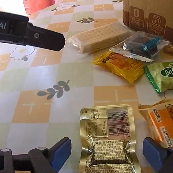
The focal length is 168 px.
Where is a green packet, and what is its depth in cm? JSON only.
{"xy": [172, 74], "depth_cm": 20.6}
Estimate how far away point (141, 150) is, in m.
0.146
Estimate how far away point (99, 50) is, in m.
0.271
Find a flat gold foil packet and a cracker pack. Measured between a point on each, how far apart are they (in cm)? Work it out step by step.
Flat gold foil packet: at (110, 144), depth ≈ 14.3 cm
Cracker pack: at (100, 38), depth ≈ 26.7 cm
Offset across the image ≈ 14.3 cm
Depth offset = 26.7 − 14.3 = 12.4 cm
Total distance = √(offset across the image² + depth offset²) = √(14.3² + 12.4²) = 18.9 cm
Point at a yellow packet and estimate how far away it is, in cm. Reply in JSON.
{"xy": [120, 64], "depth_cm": 22.7}
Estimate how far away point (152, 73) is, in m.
0.220
